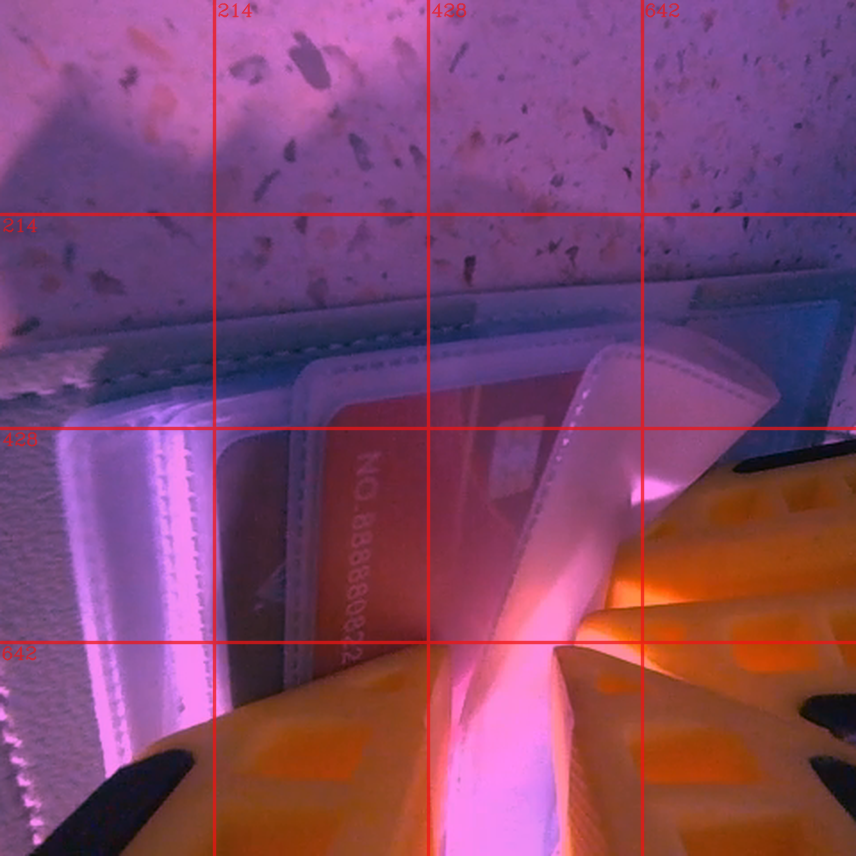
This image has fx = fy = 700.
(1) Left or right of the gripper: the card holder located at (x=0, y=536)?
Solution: Left.
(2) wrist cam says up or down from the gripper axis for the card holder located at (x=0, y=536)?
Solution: Up.
